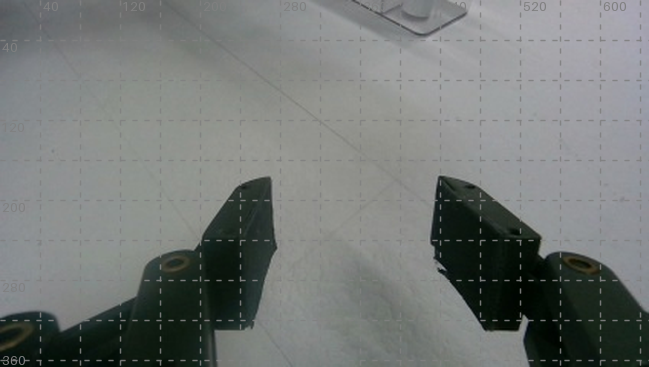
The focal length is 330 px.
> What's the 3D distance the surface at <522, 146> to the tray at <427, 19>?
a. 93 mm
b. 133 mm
b.
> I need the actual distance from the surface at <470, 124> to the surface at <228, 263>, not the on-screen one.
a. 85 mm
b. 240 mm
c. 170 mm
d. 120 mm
c.
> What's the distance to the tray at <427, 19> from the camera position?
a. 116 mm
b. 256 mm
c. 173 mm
b.
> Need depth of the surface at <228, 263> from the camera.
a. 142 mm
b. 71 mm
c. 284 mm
b.
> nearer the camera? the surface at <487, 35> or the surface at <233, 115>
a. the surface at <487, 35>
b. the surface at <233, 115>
b.
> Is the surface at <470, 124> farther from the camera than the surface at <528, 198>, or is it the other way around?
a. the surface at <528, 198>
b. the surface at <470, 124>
b.
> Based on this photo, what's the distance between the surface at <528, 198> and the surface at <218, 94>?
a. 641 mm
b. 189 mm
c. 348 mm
b.
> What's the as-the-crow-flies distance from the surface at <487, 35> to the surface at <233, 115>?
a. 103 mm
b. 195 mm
b.
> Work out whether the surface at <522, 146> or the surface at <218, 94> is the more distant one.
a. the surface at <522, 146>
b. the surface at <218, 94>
b.
